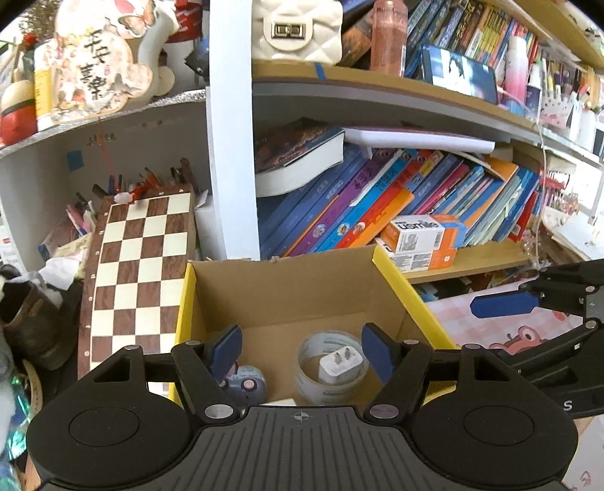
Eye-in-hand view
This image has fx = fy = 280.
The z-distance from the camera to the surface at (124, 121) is 44.1 cm.
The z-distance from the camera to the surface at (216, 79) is 21.3 cm.
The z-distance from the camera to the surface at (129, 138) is 46.3 cm.
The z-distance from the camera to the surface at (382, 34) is 24.4 cm.
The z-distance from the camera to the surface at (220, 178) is 27.0 cm.
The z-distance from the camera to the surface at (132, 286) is 28.5 cm.
